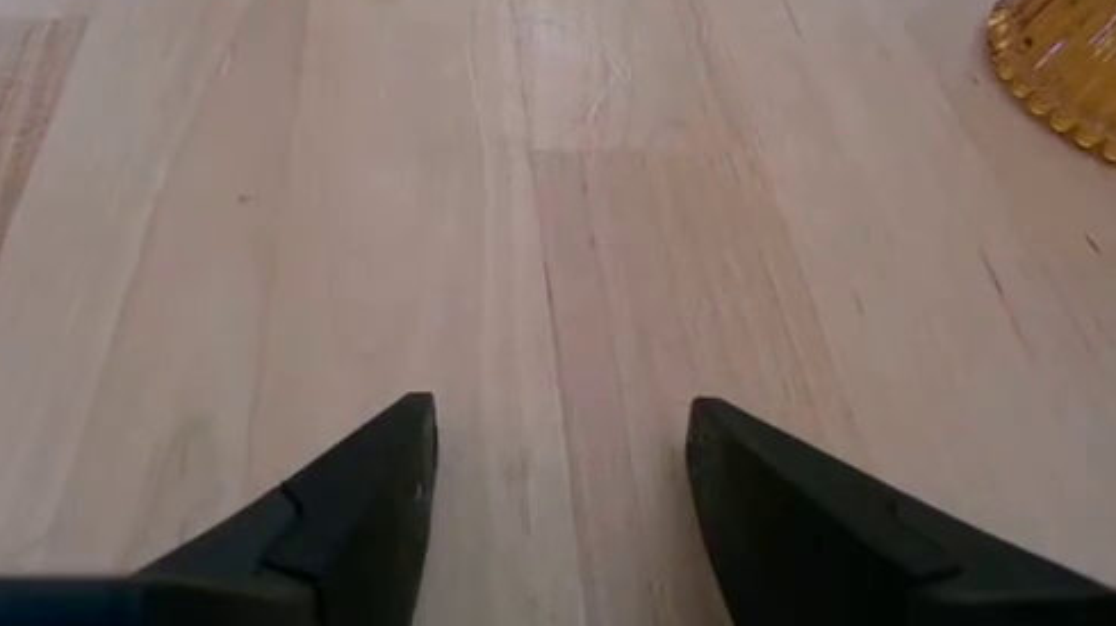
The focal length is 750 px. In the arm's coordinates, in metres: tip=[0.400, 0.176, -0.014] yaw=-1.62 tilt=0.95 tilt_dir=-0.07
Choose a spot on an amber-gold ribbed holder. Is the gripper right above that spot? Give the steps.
Amber-gold ribbed holder: pixel (1112, 30)
Spot straight below the gripper: (570, 448)
Offset right in the picture ≈ 0.114 m
Offset up in the picture ≈ 0.086 m
Picture right, in the arm's axes = (cos(yaw), sin(yaw)) = (cos(-1.62), sin(-1.62)) = (-0.049, -0.999)
Picture up, in the arm's axes = (-sin(yaw), cos(yaw)) = (0.999, -0.049)
Move = offset right × picture right + offset up × picture up = 0.114 × (-0.049, -0.999) + 0.086 × (0.999, -0.049) = (0.080, -0.118) m
New position = tip + move = (0.400, 0.176) + (0.080, -0.118) = (0.480, 0.058) m
Length of the move = √(0.080² + (-0.118)²) = 0.143 m
Lined up (within 0.02 m)? 0.143 ≥ 0.02, so no
